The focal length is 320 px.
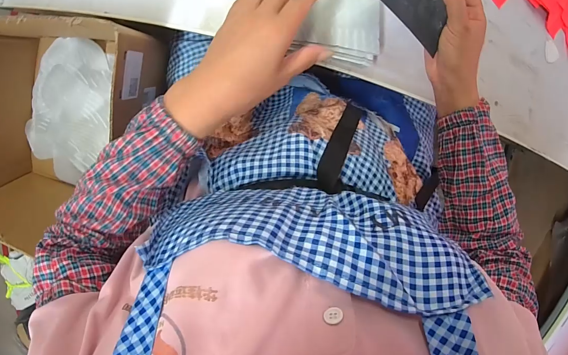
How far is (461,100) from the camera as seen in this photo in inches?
11.69

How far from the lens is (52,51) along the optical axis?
0.515m

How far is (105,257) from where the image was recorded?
0.258 meters

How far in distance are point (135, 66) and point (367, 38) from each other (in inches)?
11.57

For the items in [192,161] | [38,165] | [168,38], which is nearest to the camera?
[192,161]

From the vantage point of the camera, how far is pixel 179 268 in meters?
0.182

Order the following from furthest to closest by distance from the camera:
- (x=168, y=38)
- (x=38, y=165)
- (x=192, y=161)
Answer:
(x=38, y=165) → (x=168, y=38) → (x=192, y=161)

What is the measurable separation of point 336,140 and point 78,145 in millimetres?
553

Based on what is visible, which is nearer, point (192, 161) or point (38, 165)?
point (192, 161)

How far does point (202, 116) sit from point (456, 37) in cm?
25.7

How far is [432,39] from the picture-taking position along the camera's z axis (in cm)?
28.8

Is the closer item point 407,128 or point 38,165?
point 407,128

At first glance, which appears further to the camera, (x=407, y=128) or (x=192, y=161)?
(x=407, y=128)

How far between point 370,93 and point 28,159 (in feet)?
2.566

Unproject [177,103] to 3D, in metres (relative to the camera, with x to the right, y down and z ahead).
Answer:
(-0.089, -0.061, 0.252)

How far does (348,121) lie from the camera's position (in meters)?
0.384

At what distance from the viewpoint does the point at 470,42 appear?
265mm

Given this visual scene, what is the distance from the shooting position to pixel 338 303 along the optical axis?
0.183 m

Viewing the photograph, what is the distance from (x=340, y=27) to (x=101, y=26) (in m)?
0.283

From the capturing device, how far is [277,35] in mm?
244

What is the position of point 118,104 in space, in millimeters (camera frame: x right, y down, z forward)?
(-195, -85, 334)

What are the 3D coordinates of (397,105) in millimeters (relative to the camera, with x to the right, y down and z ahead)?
(175, -109, 463)

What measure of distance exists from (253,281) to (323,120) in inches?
9.86
